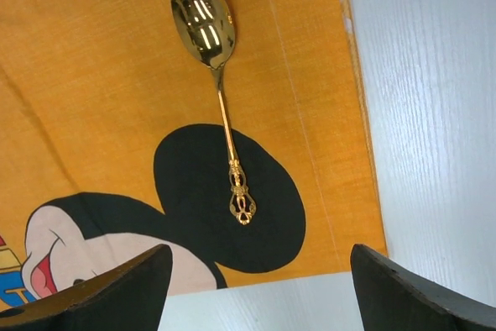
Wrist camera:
I need to move sideways to line up with the spoon, and the move is 0.039 m left.
The distance from the camera to the spoon is 0.222 m.
